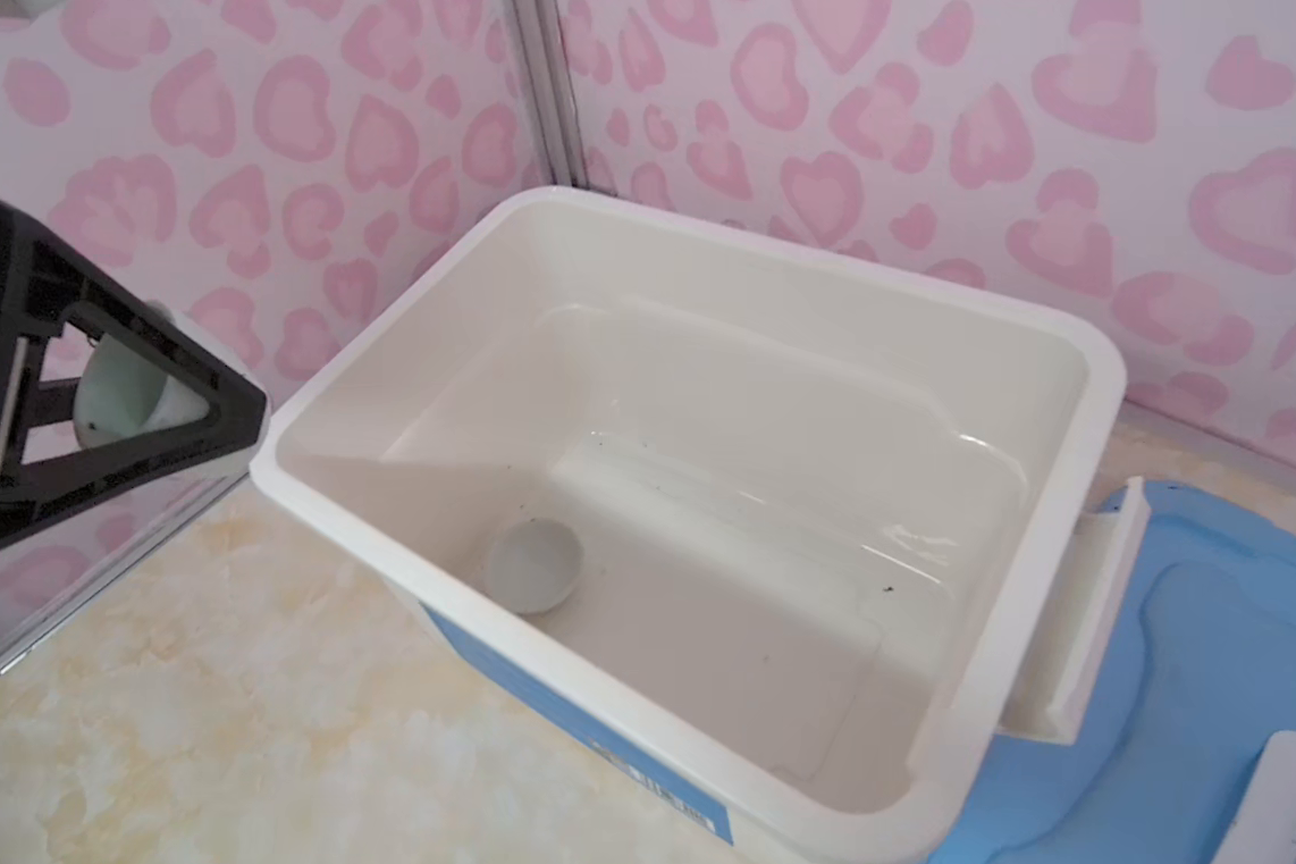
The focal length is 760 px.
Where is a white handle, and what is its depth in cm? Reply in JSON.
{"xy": [1051, 691], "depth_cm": 23.2}
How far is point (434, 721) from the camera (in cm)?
45.1
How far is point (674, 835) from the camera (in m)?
0.39
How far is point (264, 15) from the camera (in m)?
0.55
